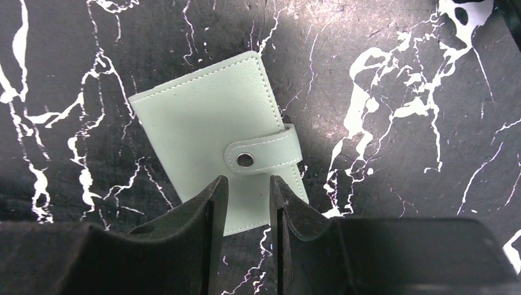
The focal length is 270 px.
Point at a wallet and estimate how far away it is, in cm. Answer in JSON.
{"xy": [219, 134], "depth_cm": 15.2}
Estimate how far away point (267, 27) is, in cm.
13.9
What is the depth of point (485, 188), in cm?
17.1
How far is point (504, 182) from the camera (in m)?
0.169
